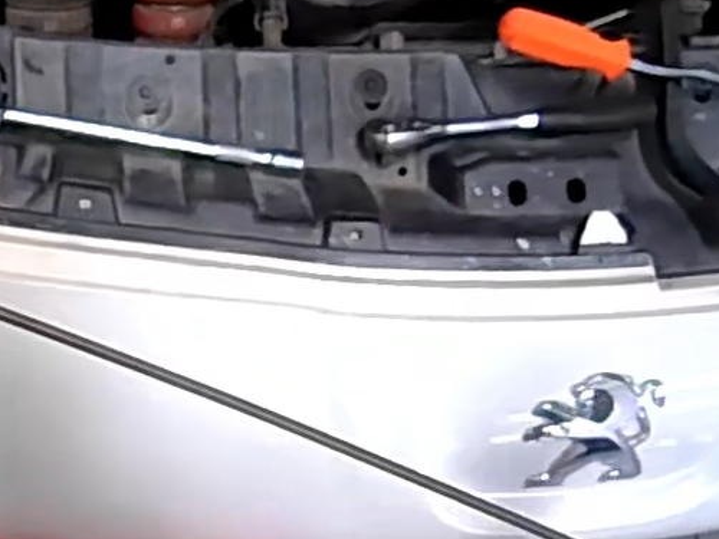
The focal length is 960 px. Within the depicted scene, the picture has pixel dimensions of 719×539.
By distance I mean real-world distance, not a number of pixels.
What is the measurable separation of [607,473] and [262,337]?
25.1 centimetres

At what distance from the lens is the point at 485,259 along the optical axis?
23.09 inches

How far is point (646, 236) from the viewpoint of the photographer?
63.4 centimetres

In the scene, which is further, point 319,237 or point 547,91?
point 547,91

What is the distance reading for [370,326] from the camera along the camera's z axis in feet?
1.918

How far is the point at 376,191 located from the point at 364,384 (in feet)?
0.414

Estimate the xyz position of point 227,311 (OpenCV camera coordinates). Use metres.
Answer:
(-0.079, 0.025, 0.570)

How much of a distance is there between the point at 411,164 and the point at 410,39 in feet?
0.395

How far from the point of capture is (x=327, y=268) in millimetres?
572

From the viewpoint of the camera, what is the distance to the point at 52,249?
0.541 m

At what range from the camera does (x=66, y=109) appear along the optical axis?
61.3cm

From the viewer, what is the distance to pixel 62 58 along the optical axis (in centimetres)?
61.3

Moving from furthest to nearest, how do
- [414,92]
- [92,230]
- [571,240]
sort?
[414,92], [571,240], [92,230]

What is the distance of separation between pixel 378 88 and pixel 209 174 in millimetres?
139

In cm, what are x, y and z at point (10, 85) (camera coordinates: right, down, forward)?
(-22.1, -11.6, 60.7)

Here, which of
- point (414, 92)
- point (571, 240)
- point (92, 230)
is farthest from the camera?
point (414, 92)

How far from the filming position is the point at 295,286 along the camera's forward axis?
1.883 feet

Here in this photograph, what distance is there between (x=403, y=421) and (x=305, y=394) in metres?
0.064

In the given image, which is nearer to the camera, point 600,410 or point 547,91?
point 600,410

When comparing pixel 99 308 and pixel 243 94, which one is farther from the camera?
pixel 243 94

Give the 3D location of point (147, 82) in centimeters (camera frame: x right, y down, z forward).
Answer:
(-13.8, -12.0, 62.4)

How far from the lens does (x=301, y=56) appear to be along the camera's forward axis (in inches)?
25.56

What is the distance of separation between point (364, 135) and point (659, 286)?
20.7cm
